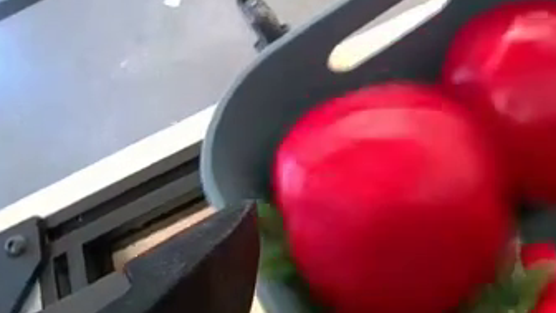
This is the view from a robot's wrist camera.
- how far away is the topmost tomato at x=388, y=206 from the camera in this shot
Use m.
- 0.133m
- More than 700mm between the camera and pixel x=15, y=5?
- yes
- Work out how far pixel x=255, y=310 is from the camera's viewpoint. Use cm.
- 21.1cm
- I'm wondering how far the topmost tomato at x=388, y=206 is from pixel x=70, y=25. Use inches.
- 67.2in
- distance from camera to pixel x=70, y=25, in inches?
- 65.8in
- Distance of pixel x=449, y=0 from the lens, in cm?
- 16.3cm
